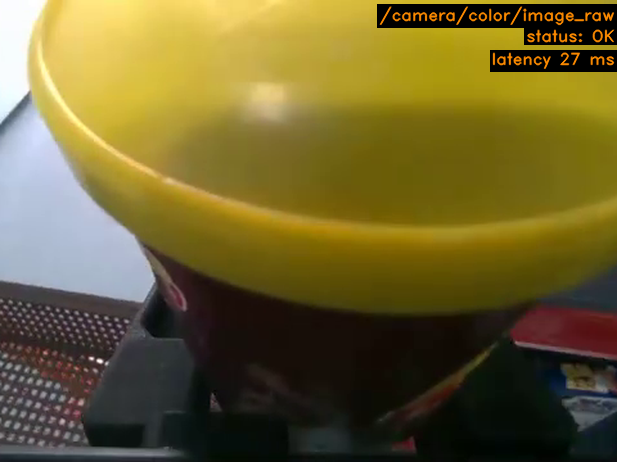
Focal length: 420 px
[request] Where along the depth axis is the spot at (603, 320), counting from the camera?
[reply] Maybe 35.0 cm.
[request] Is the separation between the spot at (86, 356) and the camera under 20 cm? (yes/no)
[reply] No.
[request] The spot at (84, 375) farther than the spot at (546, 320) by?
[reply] Around 5.9 cm, I think.
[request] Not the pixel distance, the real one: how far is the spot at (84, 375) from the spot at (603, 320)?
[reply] 47.5 cm or so.
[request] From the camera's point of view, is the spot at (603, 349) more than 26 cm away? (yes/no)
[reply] Yes.
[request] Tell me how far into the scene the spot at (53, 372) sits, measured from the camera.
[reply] Around 41.1 cm.
